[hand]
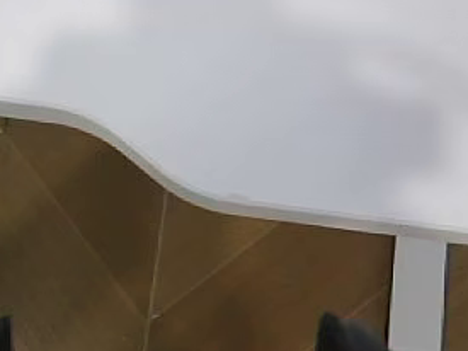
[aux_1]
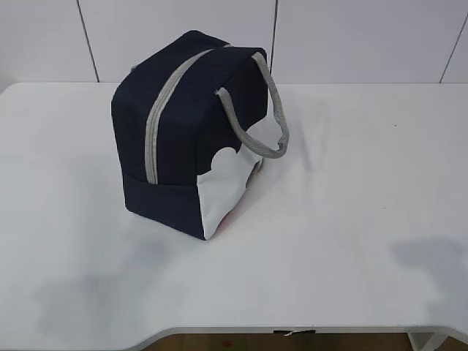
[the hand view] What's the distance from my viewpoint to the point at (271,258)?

approx. 44.0 inches

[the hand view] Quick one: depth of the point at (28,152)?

approx. 44.5 inches

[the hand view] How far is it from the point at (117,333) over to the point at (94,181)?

approx. 8.2 inches

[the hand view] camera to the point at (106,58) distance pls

approx. 11.5 inches

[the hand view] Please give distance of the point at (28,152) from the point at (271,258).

approx. 14.2 inches

